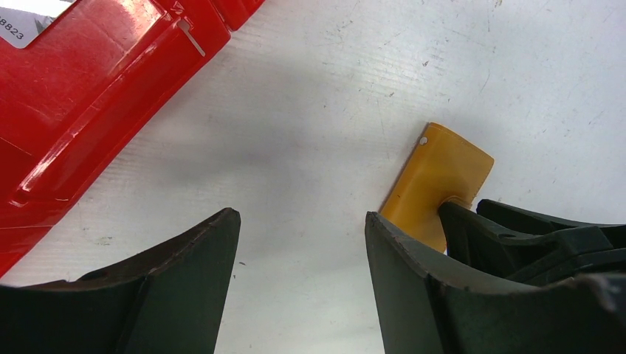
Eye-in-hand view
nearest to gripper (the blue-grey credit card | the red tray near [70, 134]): The red tray.
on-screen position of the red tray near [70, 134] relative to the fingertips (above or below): Above.
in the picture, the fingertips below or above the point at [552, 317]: Above.
